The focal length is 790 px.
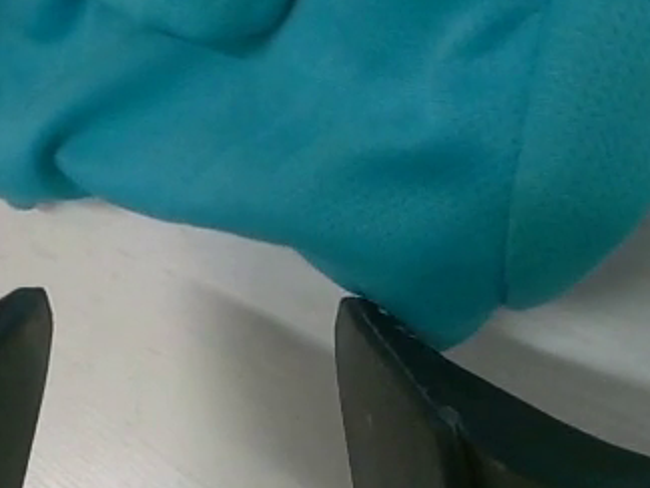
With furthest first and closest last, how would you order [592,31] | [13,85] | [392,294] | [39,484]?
[39,484] > [13,85] > [392,294] > [592,31]

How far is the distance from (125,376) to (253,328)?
5.1 centimetres

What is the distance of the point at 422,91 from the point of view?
121mm

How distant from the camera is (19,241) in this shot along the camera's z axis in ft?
0.743

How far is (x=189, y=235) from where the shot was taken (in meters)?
0.188

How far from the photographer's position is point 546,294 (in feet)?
0.392

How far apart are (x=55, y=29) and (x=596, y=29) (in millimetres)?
134

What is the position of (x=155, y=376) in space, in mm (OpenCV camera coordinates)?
(-45, 35, 206)

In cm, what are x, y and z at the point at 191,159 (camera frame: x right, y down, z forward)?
(-2.6, -1.6, 14.8)

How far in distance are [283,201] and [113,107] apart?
0.183 feet

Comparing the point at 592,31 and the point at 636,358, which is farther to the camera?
the point at 636,358

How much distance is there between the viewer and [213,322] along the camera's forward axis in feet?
0.623

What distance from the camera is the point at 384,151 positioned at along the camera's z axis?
12.2 centimetres

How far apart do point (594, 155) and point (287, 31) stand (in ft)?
0.211

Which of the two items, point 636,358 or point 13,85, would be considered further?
point 13,85

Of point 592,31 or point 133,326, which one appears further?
point 133,326

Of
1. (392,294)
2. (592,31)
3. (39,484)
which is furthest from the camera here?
(39,484)

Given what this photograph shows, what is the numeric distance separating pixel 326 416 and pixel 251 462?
28 mm

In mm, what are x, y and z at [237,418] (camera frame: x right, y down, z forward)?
(-22, 43, 192)

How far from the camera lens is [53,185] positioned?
18.5 centimetres

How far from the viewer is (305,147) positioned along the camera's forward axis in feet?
0.436

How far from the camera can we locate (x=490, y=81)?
0.114 meters

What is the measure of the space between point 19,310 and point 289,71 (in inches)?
2.56
